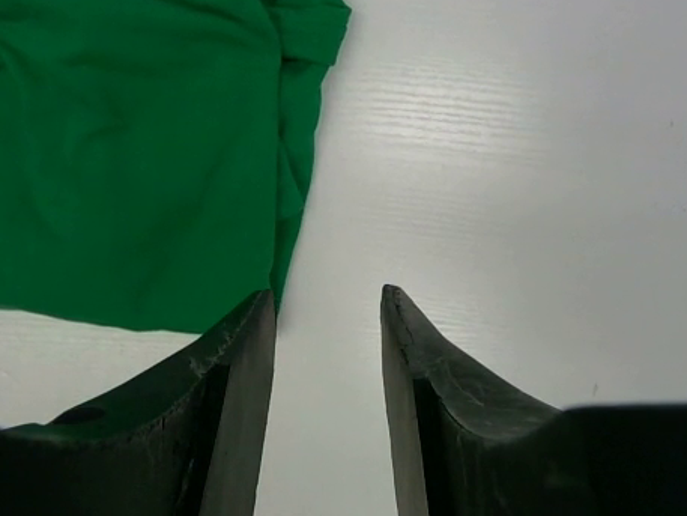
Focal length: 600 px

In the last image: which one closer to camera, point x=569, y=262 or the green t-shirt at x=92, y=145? The green t-shirt at x=92, y=145.
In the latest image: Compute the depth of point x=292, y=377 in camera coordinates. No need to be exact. 0.38 m.
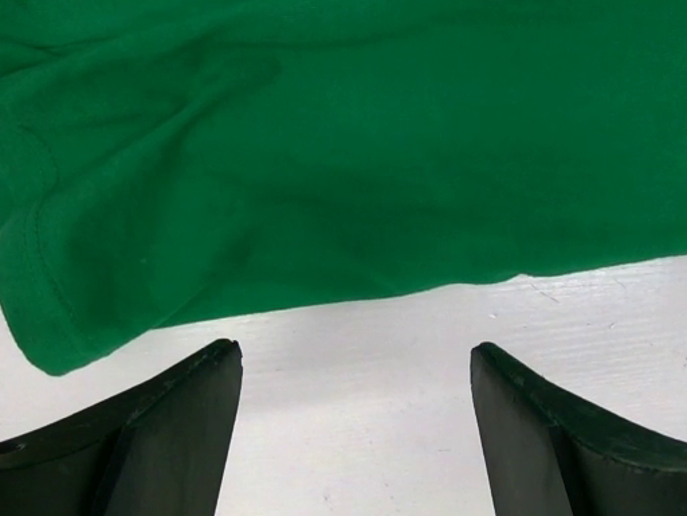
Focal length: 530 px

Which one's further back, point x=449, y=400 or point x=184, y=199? Point x=449, y=400.
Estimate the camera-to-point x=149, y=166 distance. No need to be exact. 0.18 m.
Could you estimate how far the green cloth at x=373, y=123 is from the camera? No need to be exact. 0.19 m.
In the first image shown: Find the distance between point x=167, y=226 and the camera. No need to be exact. 0.32 m.
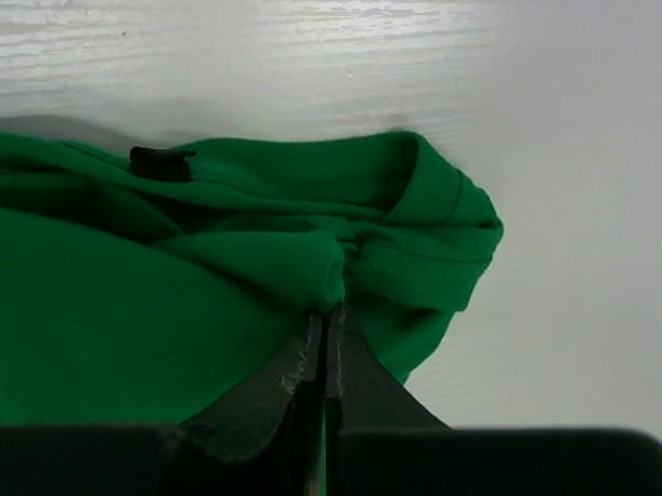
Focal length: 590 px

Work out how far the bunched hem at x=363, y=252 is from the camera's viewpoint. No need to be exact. 0.19 m.
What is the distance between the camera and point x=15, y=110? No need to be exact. 0.18 m.
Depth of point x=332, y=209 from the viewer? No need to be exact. 0.19 m.
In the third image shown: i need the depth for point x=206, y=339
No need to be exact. 0.16 m.
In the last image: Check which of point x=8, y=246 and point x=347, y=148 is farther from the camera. Point x=347, y=148.
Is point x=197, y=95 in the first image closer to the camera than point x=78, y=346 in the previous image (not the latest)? No.
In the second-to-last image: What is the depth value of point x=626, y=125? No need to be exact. 0.18 m.
